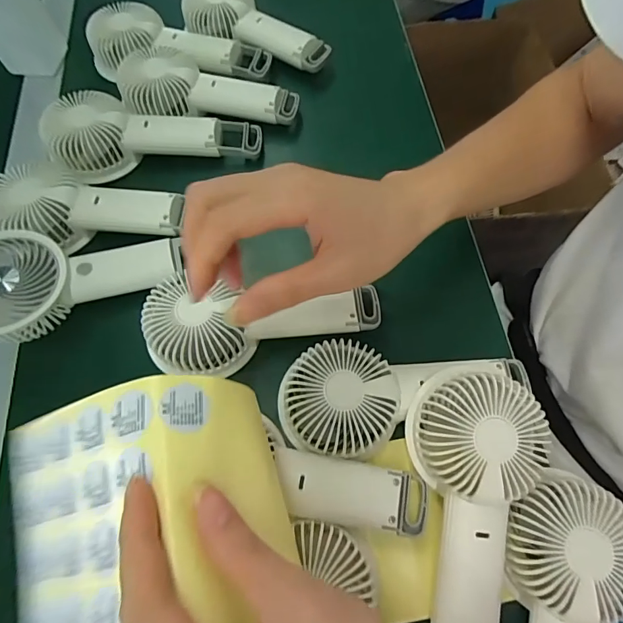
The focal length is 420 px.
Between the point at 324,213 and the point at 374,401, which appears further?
the point at 374,401

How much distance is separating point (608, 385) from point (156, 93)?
47.1 cm

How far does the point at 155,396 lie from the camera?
199 mm

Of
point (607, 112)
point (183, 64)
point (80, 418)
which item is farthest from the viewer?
point (183, 64)

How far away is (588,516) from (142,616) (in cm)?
25.0

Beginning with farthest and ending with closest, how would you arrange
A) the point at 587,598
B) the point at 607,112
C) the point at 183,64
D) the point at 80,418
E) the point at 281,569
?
the point at 183,64 → the point at 607,112 → the point at 587,598 → the point at 80,418 → the point at 281,569

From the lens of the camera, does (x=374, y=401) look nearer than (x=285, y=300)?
No

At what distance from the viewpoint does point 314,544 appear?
0.259 meters

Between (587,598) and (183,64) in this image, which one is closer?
(587,598)

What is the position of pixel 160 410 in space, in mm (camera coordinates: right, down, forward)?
(-69, 45, 195)

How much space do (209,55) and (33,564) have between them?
46.6cm

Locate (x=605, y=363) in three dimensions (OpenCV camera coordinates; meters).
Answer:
(0.209, 0.037, 0.286)

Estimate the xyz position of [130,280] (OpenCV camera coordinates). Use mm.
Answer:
(-149, -26, 357)

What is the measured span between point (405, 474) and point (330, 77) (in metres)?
0.428

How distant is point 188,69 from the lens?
43.0 centimetres

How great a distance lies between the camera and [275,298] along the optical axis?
0.218 meters

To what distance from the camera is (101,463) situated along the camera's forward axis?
0.199 m

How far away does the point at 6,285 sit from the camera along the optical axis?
1.093 ft

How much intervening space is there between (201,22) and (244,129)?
156mm

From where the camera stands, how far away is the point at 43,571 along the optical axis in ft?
0.684

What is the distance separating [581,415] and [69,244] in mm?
474

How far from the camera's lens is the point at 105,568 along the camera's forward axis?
0.186m

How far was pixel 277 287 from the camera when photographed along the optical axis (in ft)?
0.717
